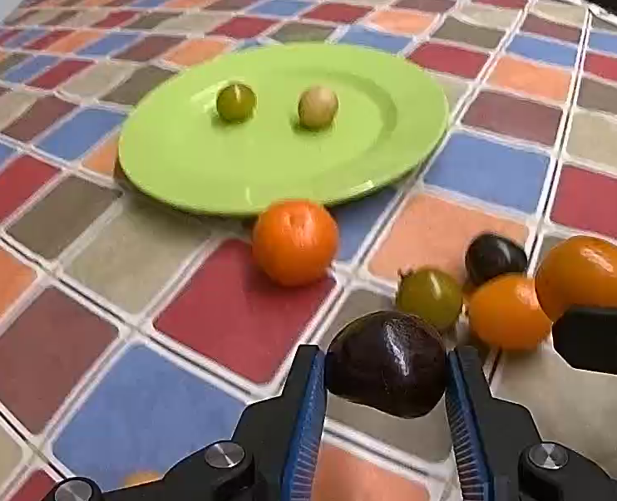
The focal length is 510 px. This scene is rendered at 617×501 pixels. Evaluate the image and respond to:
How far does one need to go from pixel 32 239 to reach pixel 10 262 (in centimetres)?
2.2

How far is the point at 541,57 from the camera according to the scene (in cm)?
42.0

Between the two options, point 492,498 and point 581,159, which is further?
point 581,159

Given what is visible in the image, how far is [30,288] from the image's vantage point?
262 mm

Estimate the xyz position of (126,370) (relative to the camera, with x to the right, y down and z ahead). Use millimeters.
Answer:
(-84, 54, 219)

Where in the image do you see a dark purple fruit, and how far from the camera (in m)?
[387,365], 0.113 m

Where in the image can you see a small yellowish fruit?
(140,478)

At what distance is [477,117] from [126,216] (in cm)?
24.8

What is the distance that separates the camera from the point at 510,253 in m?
0.218

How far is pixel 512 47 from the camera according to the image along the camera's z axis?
43.7cm

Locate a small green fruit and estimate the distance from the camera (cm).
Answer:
[235, 100], 34.5 cm

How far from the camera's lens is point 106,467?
0.185m

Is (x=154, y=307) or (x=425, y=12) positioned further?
(x=425, y=12)

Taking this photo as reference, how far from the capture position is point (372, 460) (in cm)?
17.9

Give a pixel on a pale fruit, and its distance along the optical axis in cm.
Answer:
[317,105], 32.5 cm

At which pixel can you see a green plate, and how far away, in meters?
(225, 174), 0.311 meters

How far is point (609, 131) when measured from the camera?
323 mm

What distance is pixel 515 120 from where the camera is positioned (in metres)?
0.339

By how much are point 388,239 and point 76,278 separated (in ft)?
0.565

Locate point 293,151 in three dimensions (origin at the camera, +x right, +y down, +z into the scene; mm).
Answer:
(-10, -63, 323)

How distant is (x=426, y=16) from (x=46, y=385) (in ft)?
1.659

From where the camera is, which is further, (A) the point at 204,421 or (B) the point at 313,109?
(B) the point at 313,109
